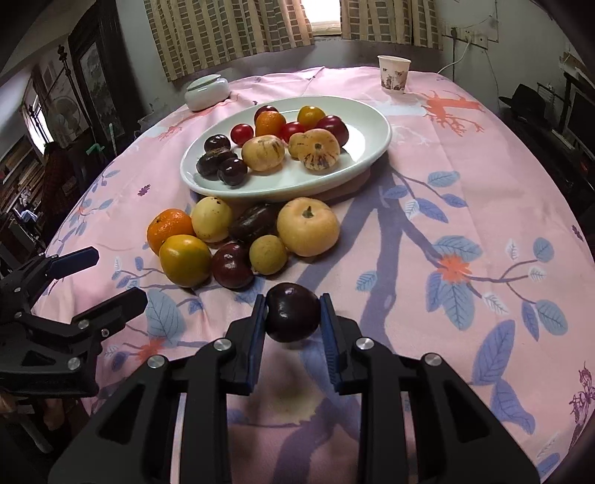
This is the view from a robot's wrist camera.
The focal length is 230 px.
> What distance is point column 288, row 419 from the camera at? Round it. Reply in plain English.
The camera is 10cm from point column 288, row 419.
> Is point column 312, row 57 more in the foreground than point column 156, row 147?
no
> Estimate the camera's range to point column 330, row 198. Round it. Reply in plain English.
Approximately 20cm.
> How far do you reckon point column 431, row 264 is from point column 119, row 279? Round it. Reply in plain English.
Roughly 29cm in a straight line.
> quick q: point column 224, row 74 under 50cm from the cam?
no
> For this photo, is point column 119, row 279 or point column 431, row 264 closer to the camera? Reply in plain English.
Point column 431, row 264.
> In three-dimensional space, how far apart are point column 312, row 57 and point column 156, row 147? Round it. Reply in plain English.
The distance is about 97cm.
